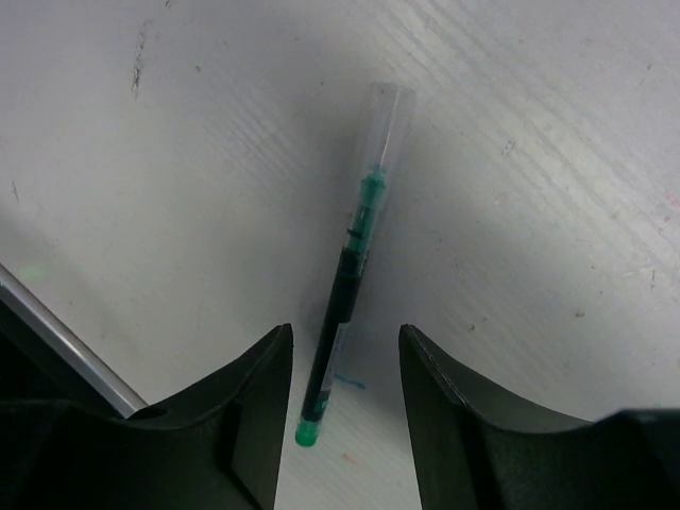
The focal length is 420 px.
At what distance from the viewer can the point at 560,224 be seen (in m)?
0.136

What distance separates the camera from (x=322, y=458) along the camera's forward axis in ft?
0.584

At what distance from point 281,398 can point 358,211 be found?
0.066m

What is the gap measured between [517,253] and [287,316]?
89 millimetres

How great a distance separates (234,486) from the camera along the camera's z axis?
75 mm

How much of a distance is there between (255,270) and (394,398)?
74 millimetres

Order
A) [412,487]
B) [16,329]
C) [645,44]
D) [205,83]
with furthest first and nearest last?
[16,329] → [412,487] → [205,83] → [645,44]

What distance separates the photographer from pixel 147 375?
189mm

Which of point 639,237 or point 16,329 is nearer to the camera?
point 639,237

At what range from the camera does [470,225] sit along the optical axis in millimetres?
143

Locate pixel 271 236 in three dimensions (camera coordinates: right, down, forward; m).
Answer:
(-0.029, -0.010, 0.160)

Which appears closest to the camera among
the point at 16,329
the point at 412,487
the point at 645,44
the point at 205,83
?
the point at 645,44

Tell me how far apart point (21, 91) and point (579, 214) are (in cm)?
21.8

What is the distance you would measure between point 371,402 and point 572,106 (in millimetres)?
126

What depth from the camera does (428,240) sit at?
14.7 centimetres

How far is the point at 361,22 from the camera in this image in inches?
5.33

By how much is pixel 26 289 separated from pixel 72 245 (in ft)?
0.128

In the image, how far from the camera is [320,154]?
0.148 m

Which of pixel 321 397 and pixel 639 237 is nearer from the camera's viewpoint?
pixel 639 237

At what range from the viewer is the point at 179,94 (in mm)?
154

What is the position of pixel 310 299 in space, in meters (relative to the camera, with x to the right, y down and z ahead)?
(-0.015, 0.014, 0.162)

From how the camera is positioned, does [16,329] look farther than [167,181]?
Yes

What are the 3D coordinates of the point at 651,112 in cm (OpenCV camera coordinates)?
(9.1, -4.5, 12.3)
